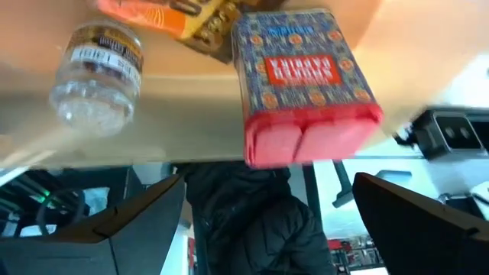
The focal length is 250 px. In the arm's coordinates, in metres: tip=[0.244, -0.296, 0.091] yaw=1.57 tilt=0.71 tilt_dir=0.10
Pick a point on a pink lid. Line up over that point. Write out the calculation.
Pink lid: pixel (336, 136)
Going straight down, the gripper lands at: (264, 143)
Offset right in the picture ≈ 0.036 m
Offset up in the picture ≈ 0.000 m
Picture right, in the arm's axes = (cos(yaw), sin(yaw)) = (cos(1.57), sin(1.57)) = (0.001, 1.000)
Picture up, in the arm's axes = (-sin(yaw), cos(yaw)) = (-1.000, 0.001)
Move = offset right × picture right + offset up × picture up = 0.036 × (0.001, 1.000) + 0.000 × (-1.000, 0.001) = (0.000, 0.036) m
Target = tip + move = (0.244, -0.296) + (0.000, 0.036) = (0.244, -0.260) m
Length of the move = √(0.000² + 0.036²) = 0.036 m
Already lined up (within 0.02 m)? 0.036 ≥ 0.02, so no
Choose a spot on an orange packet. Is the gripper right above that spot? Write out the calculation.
Orange packet: pixel (153, 15)
Going straight down, the gripper lands at: (264, 143)
Offset right in the picture ≈ -0.055 m
Offset up in the picture ≈ 0.019 m
Picture right, in the arm's axes = (cos(yaw), sin(yaw)) = (cos(1.57), sin(1.57)) = (0.001, 1.000)
Picture up, in the arm's axes = (-sin(yaw), cos(yaw)) = (-1.000, 0.001)
Move = offset right × picture right + offset up × picture up = -0.055 × (0.001, 1.000) + 0.019 × (-1.000, 0.001) = (-0.019, -0.055) m
Target = tip + move = (0.244, -0.296) + (-0.019, -0.055) = (0.225, -0.351) m
Length of the move = √((-0.019)² + (-0.055)²) = 0.058 m
Lined up (within 0.02 m)? 0.058 ≥ 0.02, so no
